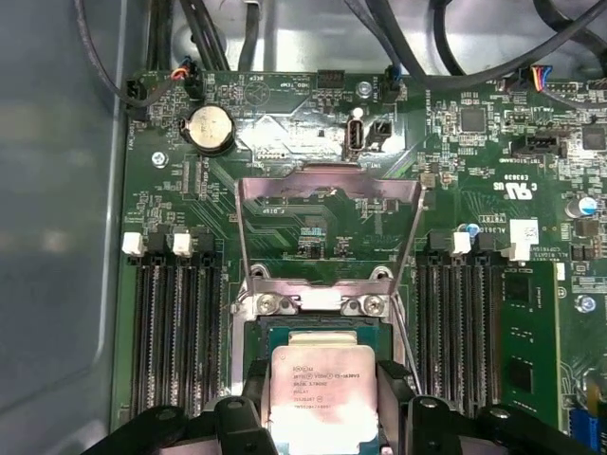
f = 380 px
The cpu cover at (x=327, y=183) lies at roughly 17.0cm from the camera.
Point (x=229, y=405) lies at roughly 10.8cm from the camera.
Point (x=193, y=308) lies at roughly 16.5cm from the camera.
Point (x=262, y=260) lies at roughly 17.0cm from the camera.
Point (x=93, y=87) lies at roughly 15.0cm from the camera.
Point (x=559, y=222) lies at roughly 17.3cm from the camera.
